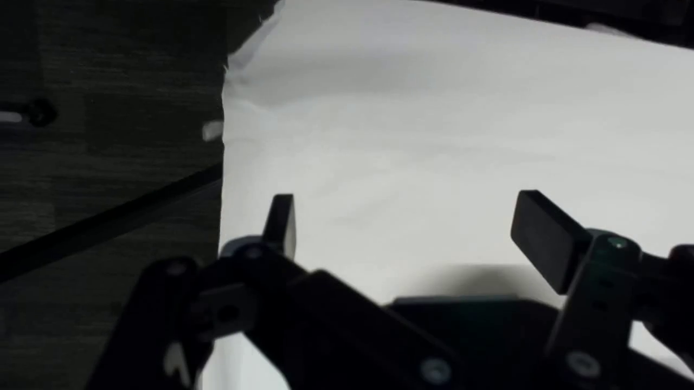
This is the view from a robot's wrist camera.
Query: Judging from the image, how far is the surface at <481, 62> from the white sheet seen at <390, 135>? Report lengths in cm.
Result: It's about 9 cm.
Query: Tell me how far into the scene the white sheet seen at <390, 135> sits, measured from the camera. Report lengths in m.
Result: About 0.32 m.
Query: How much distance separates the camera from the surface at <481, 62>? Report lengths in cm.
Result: 31 cm or so.
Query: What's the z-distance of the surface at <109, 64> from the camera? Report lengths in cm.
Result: 109 cm or so.
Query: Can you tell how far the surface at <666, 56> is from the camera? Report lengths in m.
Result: 0.32 m from the camera.
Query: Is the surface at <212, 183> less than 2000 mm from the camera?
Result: yes
